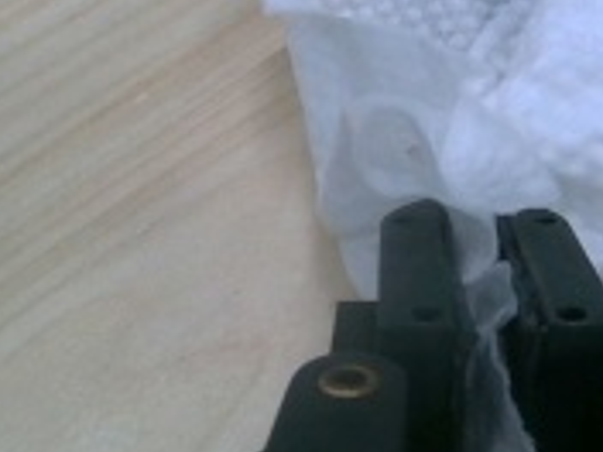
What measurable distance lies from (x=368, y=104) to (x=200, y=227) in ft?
0.146

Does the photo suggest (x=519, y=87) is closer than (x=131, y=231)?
Yes

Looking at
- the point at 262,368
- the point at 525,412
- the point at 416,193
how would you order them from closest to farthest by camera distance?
the point at 525,412 → the point at 416,193 → the point at 262,368

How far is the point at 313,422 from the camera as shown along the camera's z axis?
0.063m

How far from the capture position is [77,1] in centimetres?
15.4

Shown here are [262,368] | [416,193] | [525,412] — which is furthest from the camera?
[262,368]

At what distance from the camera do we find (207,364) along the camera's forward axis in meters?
0.126

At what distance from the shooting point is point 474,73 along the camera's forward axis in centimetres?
10.8

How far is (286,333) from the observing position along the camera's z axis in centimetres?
12.9

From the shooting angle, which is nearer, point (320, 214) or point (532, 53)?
point (532, 53)

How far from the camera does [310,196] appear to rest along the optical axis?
0.139 metres

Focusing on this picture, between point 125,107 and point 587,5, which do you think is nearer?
point 587,5

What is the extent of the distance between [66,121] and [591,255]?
0.097m

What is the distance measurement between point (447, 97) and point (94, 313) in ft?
0.225

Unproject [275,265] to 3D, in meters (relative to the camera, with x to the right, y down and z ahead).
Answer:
(-0.004, 0.007, 0.133)

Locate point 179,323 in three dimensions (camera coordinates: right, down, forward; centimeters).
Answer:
(-2.0, 1.6, 12.9)

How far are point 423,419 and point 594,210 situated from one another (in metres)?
0.048

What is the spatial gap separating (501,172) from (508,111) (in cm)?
1.1

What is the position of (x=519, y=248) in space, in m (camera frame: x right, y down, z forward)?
(0.026, 0.003, 0.085)

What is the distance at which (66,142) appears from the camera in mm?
141

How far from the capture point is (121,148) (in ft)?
0.463

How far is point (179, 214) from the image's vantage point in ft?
0.449

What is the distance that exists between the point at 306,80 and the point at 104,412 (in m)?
0.062
